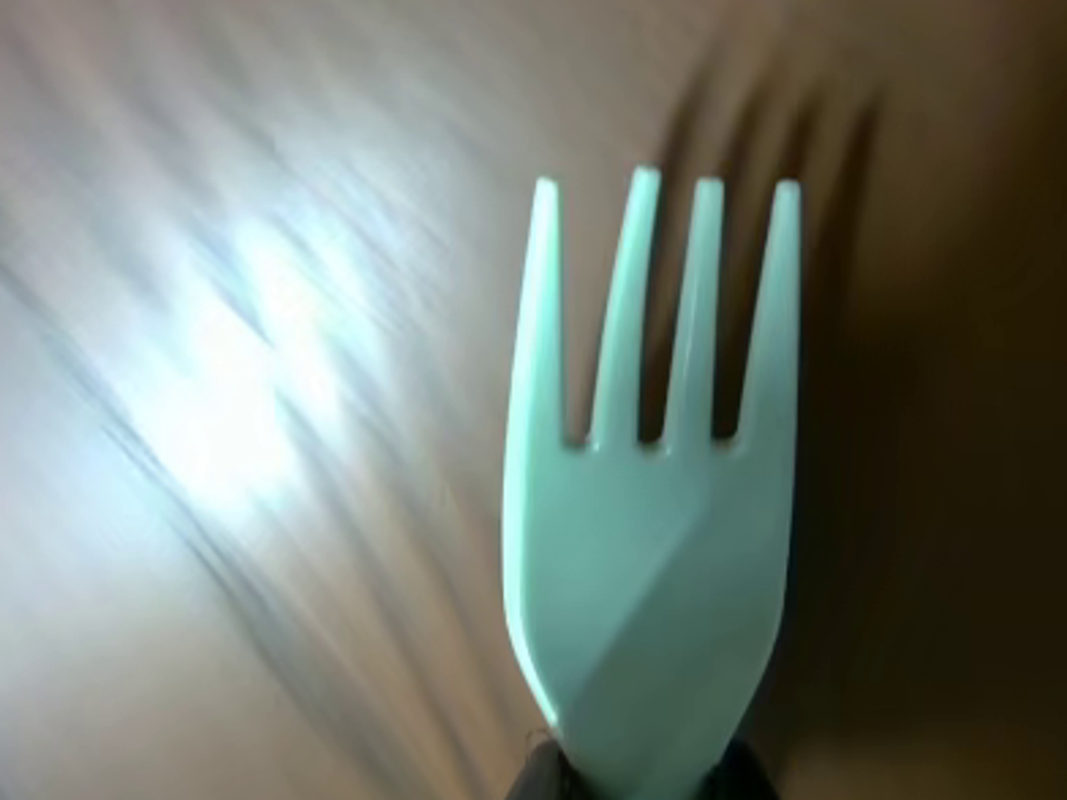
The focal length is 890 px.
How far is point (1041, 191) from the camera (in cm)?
7.5
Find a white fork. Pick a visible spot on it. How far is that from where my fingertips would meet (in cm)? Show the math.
Where the fingertips would meet: at (620, 790), depth ≈ 9.5 cm
White fork: at (643, 526), depth ≈ 8.0 cm
Ahead = object depth - fingertip depth = 8.0 - 9.5 = -1.5 cm
Right of the fingertips ≈ 0.2 cm
Down from the fingertips ≈ -2.9 cm
Total distance = √(ahead² + right² + down²) = √((-1.5)² + 0.2² + (-2.9)²) = 3.3 cm
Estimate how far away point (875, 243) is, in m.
0.078
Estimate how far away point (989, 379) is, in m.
0.083
